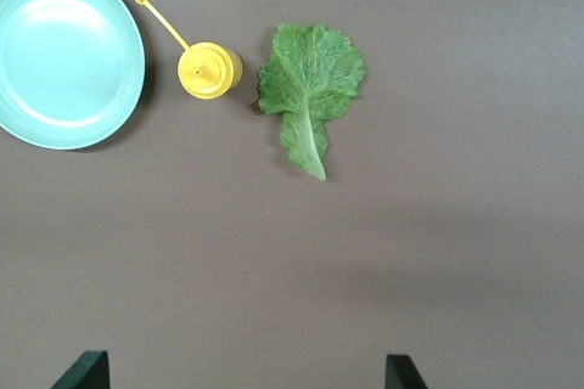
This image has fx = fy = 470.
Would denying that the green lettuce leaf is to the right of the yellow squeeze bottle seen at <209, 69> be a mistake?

Yes

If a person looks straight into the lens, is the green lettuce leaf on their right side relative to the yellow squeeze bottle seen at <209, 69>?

No

